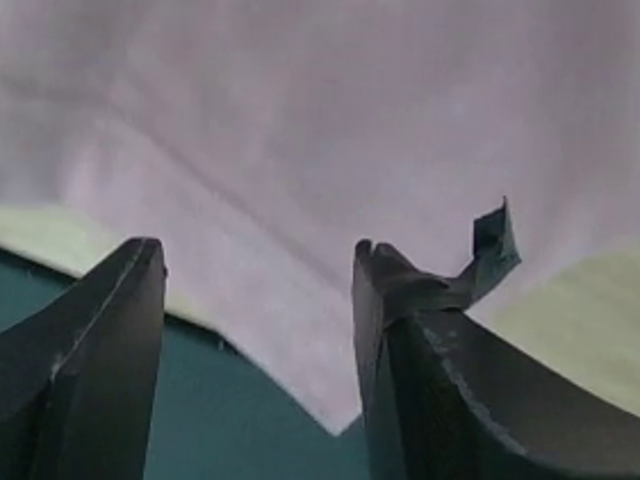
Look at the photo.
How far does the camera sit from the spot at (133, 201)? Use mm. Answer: 185
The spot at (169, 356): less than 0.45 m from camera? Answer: Yes
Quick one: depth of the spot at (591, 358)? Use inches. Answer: 8.1
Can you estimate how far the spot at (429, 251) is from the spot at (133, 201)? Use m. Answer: 0.063
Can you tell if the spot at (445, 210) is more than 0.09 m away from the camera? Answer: Yes
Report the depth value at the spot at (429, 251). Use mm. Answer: 190
